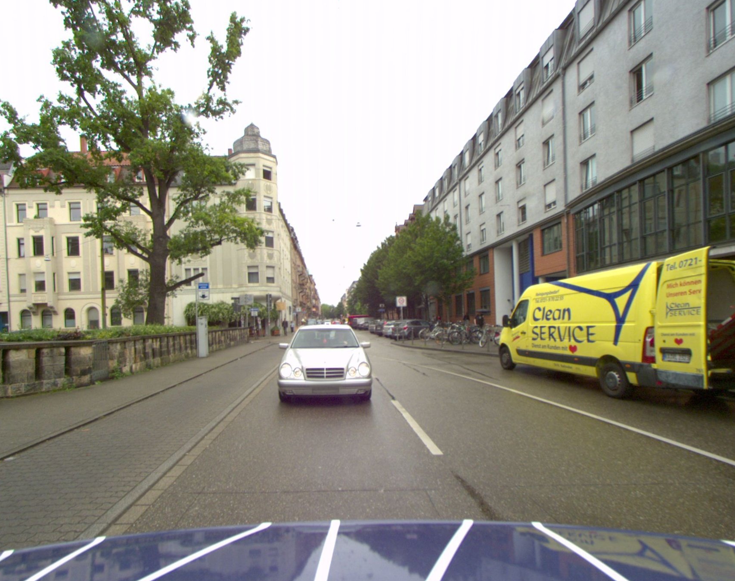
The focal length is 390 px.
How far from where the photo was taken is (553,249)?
27223mm

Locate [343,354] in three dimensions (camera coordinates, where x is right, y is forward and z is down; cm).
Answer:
(-52, 800, 134)

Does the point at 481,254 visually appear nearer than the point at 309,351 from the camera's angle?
No

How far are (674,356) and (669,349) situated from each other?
147 mm

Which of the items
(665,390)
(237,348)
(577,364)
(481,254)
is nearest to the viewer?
(665,390)

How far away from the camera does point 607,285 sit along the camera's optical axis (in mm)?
7986

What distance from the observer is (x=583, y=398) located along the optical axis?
813cm

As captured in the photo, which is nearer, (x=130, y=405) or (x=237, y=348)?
(x=130, y=405)

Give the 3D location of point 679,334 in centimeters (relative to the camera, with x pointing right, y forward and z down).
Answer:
(461, 622, 69)

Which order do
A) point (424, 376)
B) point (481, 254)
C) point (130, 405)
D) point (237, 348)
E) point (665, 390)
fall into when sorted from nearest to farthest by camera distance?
point (665, 390) < point (130, 405) < point (424, 376) < point (237, 348) < point (481, 254)

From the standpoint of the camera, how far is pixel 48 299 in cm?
3671

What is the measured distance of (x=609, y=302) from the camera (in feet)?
25.7

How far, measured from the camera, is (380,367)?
1328 centimetres

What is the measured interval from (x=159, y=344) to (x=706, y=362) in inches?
548

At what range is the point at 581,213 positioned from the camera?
2250 cm

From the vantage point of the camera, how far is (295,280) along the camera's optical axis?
6670 cm

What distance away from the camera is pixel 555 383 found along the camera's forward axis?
10133mm

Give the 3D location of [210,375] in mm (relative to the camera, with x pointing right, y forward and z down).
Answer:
(-4986, 11820, 2686)

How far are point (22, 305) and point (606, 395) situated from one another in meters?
49.5

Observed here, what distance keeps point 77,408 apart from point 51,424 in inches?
46.2

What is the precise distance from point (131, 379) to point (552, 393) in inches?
434

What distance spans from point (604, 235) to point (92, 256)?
1708 inches

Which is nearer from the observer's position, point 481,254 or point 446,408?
point 446,408
